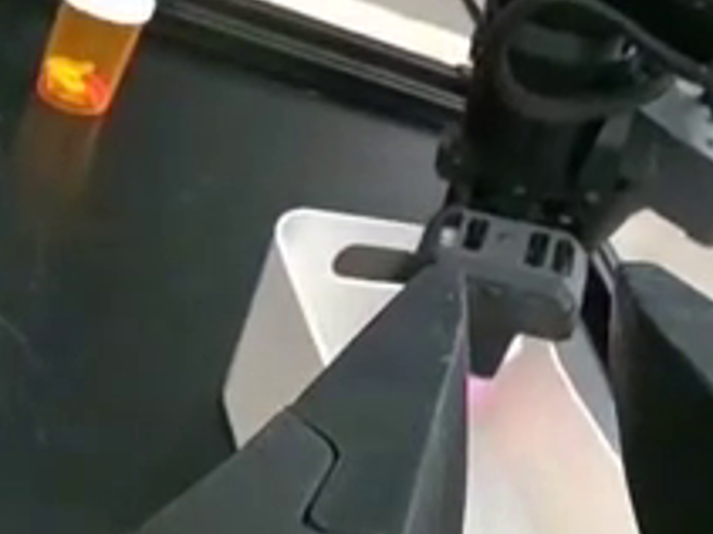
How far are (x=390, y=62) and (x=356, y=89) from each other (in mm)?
50

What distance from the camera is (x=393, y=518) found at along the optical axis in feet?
0.209

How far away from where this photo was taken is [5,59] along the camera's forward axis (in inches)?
23.69

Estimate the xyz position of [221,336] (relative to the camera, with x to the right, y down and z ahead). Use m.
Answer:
(-0.058, 0.029, 0.492)

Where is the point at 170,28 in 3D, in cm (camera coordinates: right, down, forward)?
(-11.8, -15.4, 70.2)

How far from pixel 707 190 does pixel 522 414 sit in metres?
0.147

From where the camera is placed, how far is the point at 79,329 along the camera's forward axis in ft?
1.505

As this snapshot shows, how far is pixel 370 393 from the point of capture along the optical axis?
0.079 m

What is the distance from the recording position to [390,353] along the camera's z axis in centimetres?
8.5

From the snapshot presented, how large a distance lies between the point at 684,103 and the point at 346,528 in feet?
1.172

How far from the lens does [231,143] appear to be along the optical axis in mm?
628

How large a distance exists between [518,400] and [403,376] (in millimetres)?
419

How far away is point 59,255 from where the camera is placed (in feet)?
1.607

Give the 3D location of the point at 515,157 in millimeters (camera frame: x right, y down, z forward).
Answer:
(57, -39, 385)

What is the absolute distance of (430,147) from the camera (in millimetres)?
731

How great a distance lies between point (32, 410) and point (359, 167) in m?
0.300

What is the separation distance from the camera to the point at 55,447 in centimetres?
40.8
